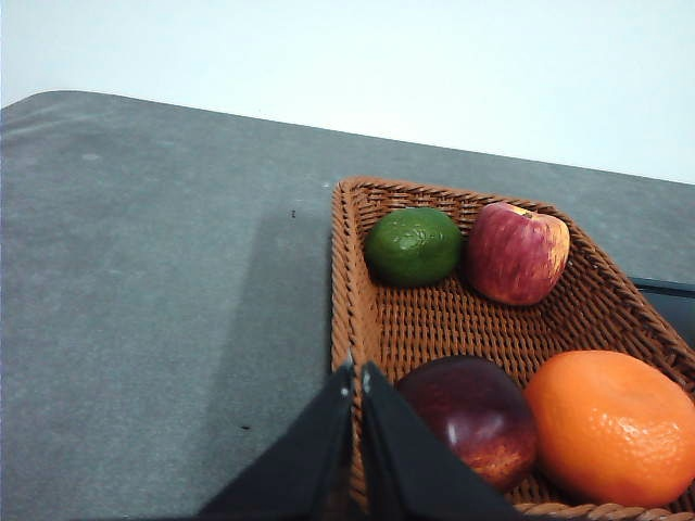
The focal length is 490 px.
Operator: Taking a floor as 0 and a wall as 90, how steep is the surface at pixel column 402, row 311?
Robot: 1°
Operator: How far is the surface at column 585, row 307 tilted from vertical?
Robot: 23°
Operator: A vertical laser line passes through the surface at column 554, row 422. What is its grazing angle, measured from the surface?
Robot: 29°
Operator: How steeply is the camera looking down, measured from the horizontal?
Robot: 31°
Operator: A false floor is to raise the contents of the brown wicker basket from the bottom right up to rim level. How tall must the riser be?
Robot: 55 mm
